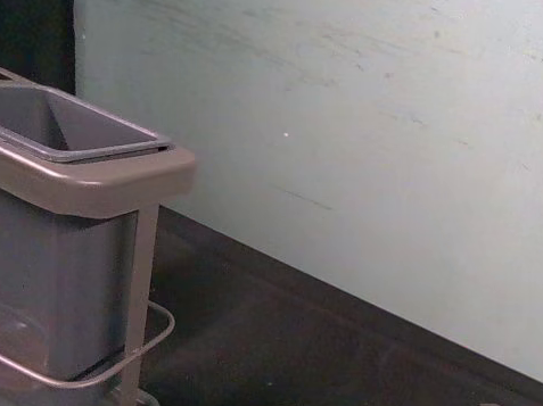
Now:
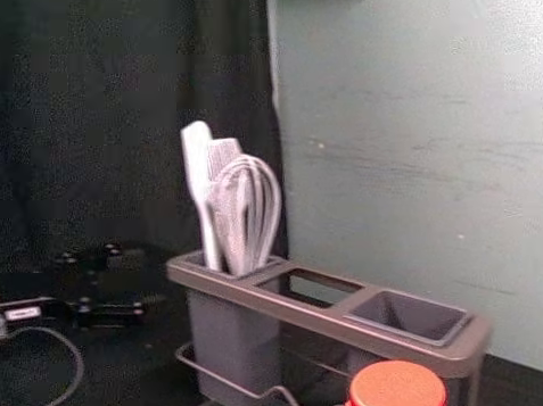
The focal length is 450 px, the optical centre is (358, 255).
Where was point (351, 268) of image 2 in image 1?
hidden
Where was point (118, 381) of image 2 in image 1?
out of view
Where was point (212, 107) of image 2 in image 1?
out of view
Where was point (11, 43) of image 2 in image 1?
out of view
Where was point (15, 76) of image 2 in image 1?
out of view
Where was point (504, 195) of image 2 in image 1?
[339, 94]
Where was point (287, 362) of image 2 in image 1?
out of view
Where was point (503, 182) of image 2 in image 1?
[340, 79]
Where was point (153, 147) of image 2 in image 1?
out of view
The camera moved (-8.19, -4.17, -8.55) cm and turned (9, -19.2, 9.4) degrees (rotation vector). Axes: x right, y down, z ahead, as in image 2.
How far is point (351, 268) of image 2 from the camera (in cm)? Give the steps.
Same point in image 1: hidden, so can't triangulate
Estimated depth ≈ 99.0 cm
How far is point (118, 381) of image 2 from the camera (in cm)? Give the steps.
Same point in image 1: out of view, so can't triangulate
Estimated depth ≈ 45.7 cm
